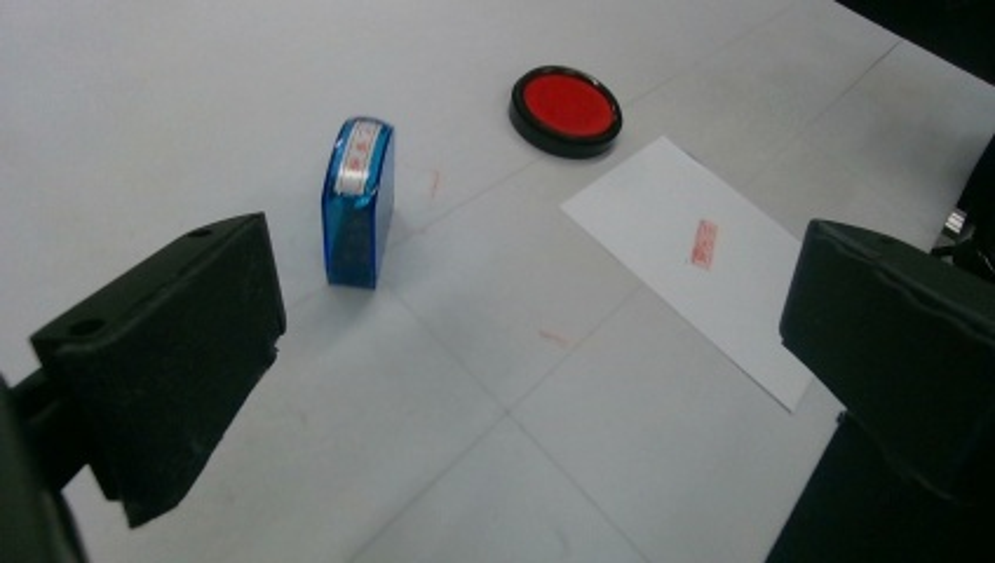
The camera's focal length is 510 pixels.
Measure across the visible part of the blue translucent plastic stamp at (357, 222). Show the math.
Physical size ~ 6.8 cm
Endpoints: (357, 118), (357, 285)
Apparent size = 285 - 118 = 167 px
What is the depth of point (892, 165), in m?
0.363
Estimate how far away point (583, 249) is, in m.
0.260
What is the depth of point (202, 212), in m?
0.227
